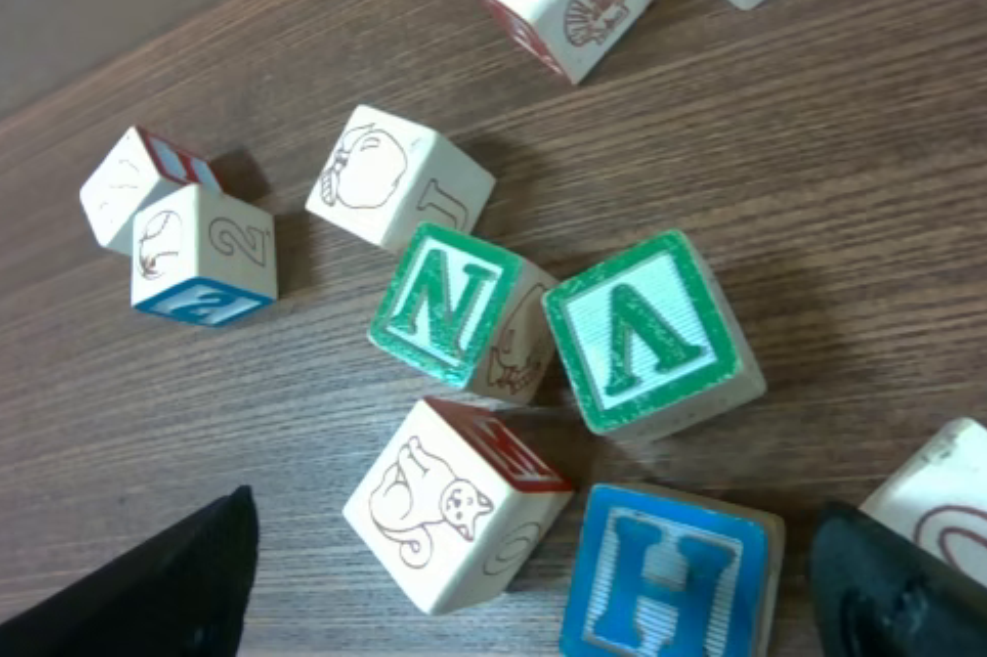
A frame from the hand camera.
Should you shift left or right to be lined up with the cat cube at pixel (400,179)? Left, that's it.
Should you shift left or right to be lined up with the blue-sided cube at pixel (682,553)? Right, that's it.
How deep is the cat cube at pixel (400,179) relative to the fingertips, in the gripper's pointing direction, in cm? 7.8 cm from the fingertips.
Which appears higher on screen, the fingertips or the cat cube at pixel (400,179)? In the frame, the cat cube at pixel (400,179) appears higher than the fingertips.
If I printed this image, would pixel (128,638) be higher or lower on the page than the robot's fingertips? In the image, pixel (128,638) appears lower than the robot's fingertips.
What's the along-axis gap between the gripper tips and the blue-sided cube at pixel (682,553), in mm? 7 mm from the fingertips.
